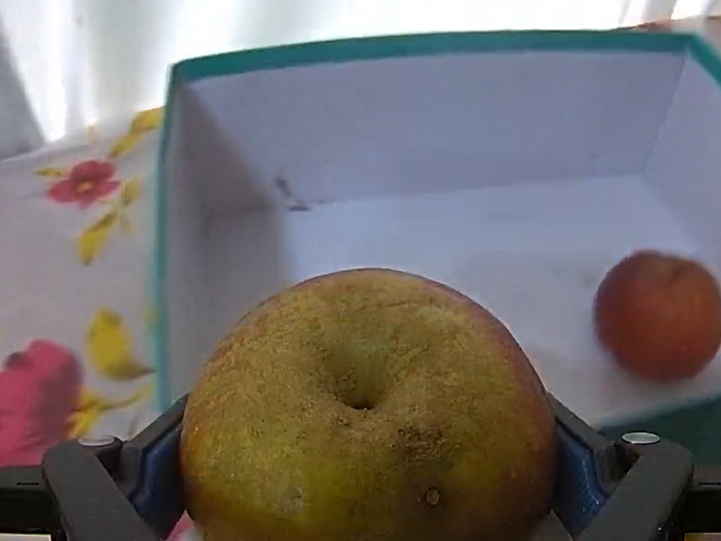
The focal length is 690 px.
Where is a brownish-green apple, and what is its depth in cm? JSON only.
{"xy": [370, 434], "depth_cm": 9.7}
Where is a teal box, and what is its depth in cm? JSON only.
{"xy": [502, 165], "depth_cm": 39.4}
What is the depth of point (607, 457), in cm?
9.7
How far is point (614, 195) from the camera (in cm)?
40.6
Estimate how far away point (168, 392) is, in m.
0.198
